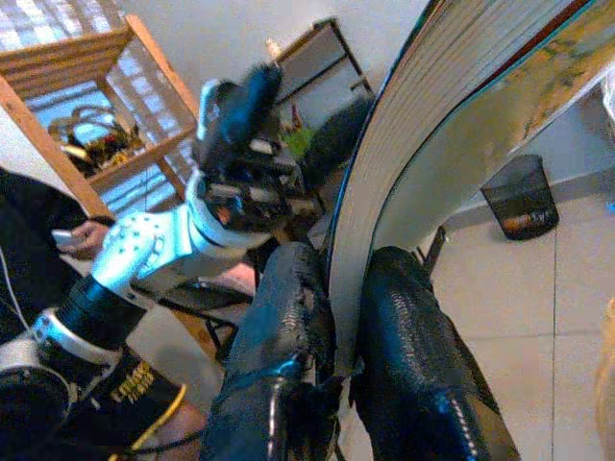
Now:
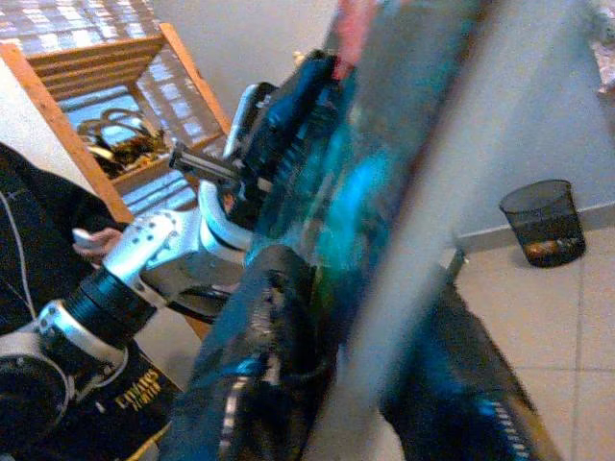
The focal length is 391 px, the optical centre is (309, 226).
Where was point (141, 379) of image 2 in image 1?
[135, 372]
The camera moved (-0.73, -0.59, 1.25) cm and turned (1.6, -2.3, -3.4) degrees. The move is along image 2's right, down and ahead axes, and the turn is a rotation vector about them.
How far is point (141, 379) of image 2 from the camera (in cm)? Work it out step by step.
Same point in image 1: (135, 372)
Lens distortion: small
Without the rotation = (135, 372) rotated by (-1.6, 2.3, 3.4) degrees = (143, 372)
Parallax in y = 372 - 379 = -7 px, too small to triangulate
Depth ≈ 88.7 cm
